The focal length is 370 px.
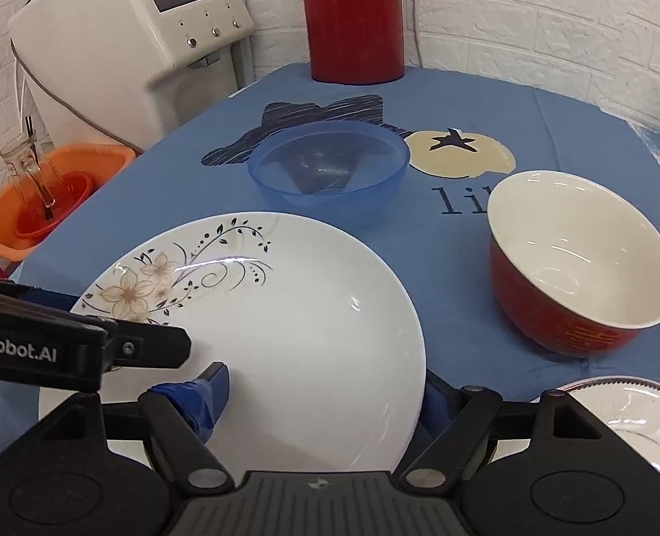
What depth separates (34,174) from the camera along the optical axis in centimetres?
46.4

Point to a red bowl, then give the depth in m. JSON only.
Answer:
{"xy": [579, 258], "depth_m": 0.185}

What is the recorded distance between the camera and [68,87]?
487 mm

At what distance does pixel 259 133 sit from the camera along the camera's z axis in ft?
1.180

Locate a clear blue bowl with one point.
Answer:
(328,163)

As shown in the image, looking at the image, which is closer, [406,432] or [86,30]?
[406,432]

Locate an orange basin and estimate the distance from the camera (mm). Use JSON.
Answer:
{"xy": [109, 157], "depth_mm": 561}

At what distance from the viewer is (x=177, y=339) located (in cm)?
14.1

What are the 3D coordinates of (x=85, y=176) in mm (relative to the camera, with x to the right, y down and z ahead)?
(-466, -179, 587)

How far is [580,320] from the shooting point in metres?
0.120

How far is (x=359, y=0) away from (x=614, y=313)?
45.0 cm

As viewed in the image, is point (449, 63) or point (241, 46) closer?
point (449, 63)

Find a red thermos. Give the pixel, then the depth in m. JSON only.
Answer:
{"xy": [355, 13], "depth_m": 0.401}

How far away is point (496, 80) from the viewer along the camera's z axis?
0.471m

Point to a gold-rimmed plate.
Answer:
[644,417]

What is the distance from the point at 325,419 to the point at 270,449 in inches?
0.95

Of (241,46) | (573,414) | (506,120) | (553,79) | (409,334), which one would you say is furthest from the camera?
(241,46)

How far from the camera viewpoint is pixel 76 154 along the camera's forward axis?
0.589 meters

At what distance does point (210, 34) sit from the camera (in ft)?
1.505

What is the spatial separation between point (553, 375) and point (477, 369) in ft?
0.136

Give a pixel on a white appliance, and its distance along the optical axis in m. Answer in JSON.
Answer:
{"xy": [130, 28], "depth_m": 0.376}

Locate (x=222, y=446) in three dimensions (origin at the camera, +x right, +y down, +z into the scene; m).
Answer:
(-0.042, 0.070, 0.129)

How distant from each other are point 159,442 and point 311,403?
8.3 cm
